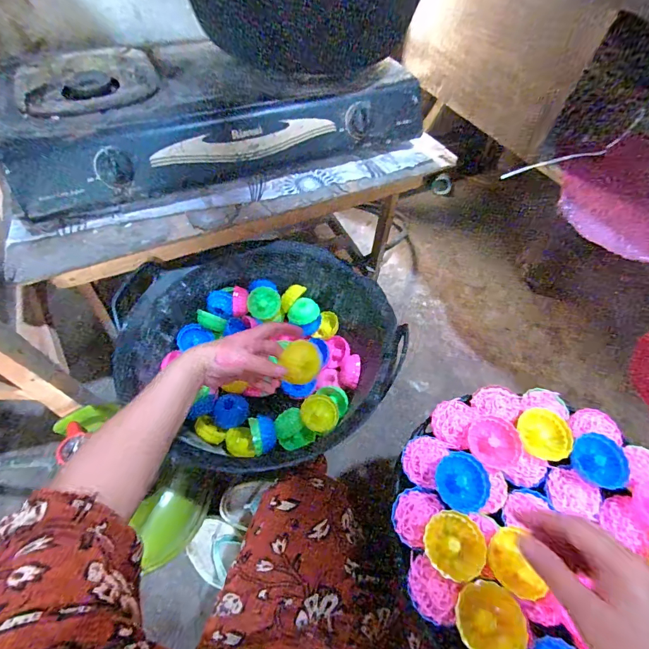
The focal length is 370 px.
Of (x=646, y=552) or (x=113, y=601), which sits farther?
(x=646, y=552)

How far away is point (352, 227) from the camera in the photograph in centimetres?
128.0

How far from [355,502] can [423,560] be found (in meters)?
0.164

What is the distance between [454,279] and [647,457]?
79.6cm

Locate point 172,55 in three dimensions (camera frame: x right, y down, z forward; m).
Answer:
(-0.280, -0.496, 0.687)

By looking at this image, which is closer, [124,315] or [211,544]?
[124,315]

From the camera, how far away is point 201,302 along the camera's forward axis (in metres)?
0.698

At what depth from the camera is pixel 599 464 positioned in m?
0.432

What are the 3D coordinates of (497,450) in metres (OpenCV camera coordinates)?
(0.208, 0.152, 0.444)

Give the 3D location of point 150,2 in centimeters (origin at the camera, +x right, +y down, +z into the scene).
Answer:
(-37.9, -69.9, 81.0)

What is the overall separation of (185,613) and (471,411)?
608 mm

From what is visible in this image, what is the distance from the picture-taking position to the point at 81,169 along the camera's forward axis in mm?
538

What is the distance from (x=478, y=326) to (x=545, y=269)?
0.289 metres

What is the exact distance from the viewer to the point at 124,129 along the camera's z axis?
55.6cm

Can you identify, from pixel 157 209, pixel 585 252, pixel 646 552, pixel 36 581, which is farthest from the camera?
pixel 585 252

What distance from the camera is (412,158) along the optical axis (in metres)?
0.735

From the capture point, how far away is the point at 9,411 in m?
0.866

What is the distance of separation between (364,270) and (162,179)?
0.581 meters

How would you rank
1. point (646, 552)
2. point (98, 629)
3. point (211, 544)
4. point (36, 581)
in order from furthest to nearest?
point (211, 544) > point (646, 552) > point (36, 581) > point (98, 629)

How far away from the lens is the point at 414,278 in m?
1.192

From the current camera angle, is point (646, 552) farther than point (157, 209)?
No

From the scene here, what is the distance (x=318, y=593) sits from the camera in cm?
45.1

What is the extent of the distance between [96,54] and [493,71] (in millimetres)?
781
